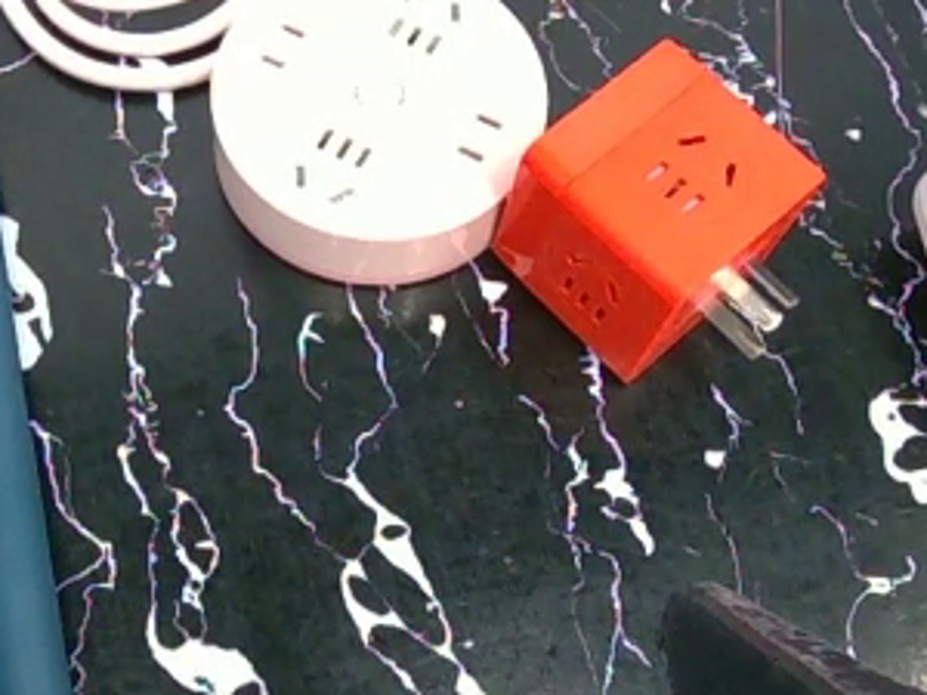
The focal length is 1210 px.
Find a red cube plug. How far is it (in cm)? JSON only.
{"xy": [653, 199], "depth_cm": 31.2}
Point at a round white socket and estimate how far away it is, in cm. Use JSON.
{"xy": [378, 91], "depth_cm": 35.6}
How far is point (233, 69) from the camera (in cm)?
35.7
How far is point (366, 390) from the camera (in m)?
0.356
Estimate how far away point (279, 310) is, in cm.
36.4
